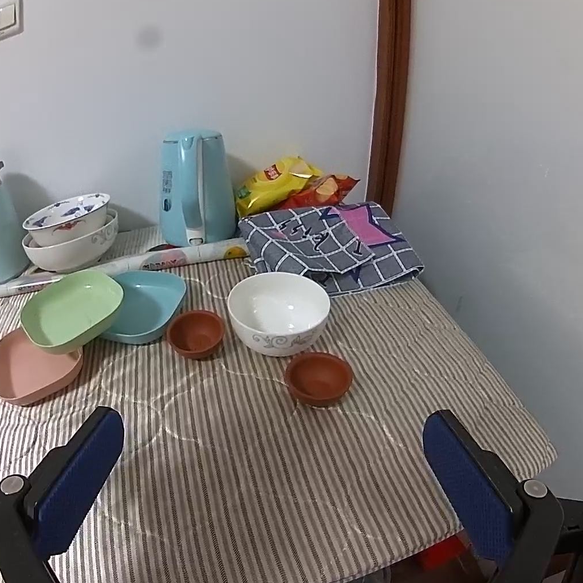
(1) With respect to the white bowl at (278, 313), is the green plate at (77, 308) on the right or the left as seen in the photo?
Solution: Left
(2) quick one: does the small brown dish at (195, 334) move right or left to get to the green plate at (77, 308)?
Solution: Left
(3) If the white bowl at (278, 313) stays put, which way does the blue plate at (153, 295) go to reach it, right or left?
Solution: Right
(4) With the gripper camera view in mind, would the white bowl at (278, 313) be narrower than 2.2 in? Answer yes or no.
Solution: No
